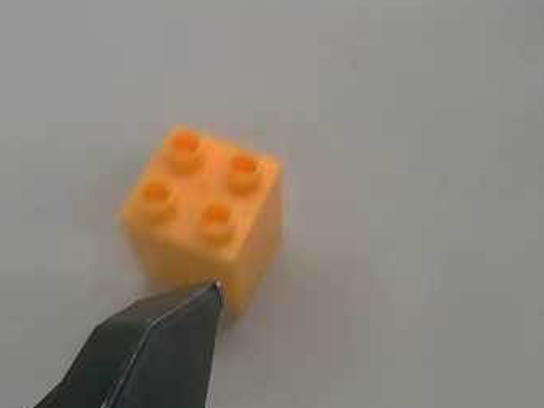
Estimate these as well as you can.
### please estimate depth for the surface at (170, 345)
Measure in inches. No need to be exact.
3

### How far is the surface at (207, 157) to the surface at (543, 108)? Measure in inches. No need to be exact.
5

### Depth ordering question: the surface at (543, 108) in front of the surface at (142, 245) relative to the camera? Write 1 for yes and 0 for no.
0

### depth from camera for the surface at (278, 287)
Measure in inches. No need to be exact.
7

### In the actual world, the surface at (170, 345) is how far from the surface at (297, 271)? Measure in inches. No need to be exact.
4

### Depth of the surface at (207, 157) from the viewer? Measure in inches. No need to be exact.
7

